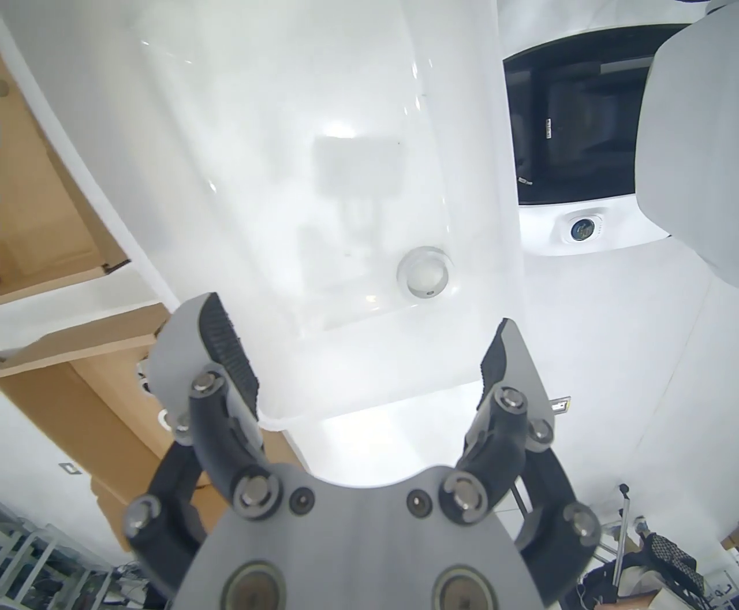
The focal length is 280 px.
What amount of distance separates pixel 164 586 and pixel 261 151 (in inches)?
9.31

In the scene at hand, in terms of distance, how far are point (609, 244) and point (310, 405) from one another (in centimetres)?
74.8

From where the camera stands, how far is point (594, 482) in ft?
5.86

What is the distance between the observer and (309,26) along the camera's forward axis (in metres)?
0.17

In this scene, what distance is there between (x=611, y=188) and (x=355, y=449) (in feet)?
2.35

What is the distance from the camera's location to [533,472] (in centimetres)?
7.5

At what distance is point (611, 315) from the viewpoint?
3.737 ft

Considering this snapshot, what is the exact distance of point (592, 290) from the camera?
1.08 metres

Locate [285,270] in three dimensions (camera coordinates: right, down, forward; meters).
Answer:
(-0.068, -0.034, 0.251)

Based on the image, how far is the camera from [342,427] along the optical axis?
353 millimetres

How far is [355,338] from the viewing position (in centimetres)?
28.7

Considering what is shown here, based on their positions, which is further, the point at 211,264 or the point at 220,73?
the point at 211,264

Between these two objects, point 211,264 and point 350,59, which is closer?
point 350,59

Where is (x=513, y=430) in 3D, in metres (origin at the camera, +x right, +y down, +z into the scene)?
(0.042, 0.033, 0.074)

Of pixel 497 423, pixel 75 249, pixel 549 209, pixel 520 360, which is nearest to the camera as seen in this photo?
pixel 497 423

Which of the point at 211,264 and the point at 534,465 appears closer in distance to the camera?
the point at 534,465

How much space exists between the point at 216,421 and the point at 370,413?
0.949ft

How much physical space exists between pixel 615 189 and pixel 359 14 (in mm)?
660

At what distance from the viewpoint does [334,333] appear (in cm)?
28.5

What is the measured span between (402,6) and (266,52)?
9.4 centimetres

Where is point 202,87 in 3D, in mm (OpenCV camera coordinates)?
(-111, -156, 184)

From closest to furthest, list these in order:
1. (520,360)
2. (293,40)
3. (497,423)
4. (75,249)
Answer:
1. (497,423)
2. (520,360)
3. (293,40)
4. (75,249)

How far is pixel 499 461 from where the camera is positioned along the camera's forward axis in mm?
68
